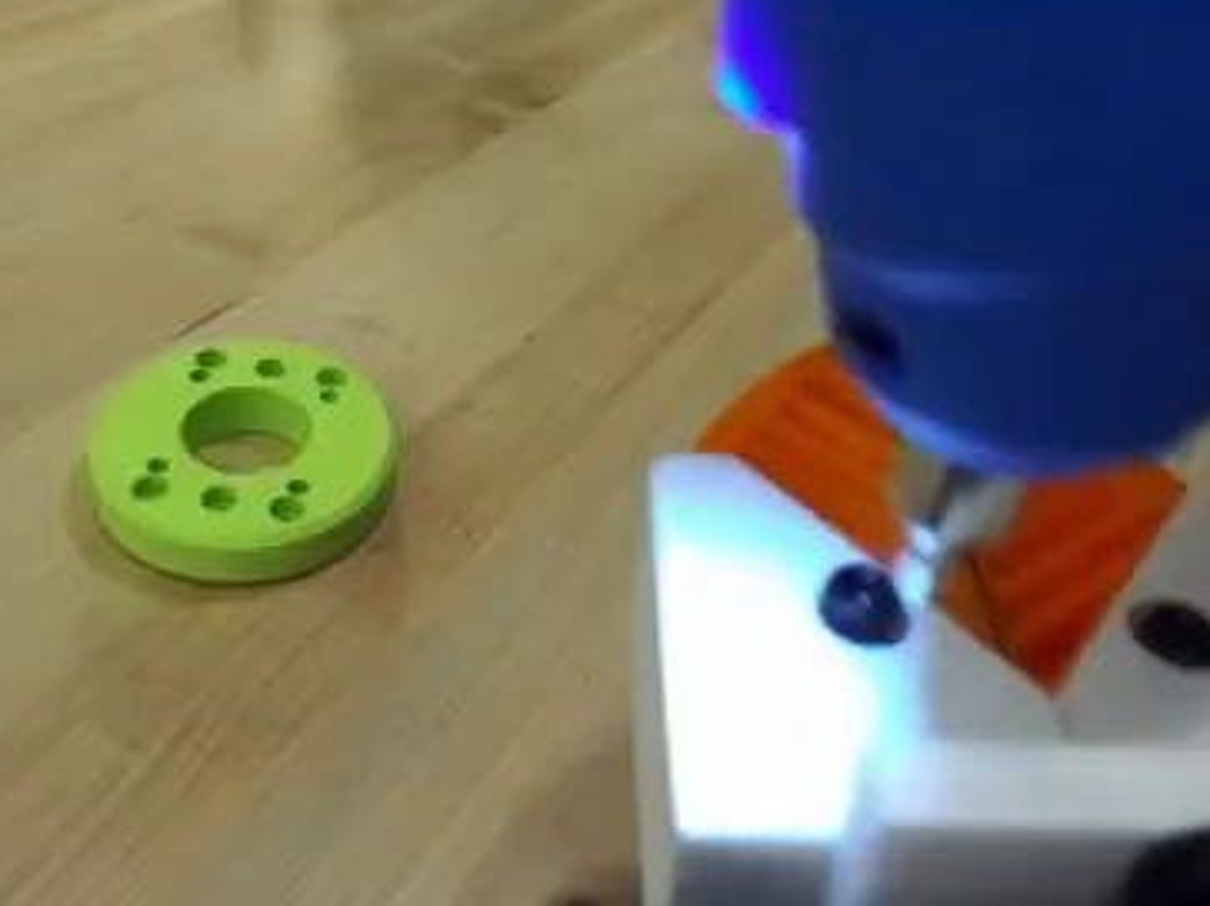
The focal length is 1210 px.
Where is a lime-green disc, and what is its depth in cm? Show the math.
Pixel: (218, 524)
Edge pixels: (88, 461), (391, 461)
Size in the image = 391 - 88 = 303 px
True size ≈ 8.5 cm
Distance = focal length · true size / size in the image = 1210 · 8.5 / 303 = 33.9 cm
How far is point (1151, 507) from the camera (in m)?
0.129
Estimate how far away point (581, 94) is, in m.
0.614
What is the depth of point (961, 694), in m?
0.105
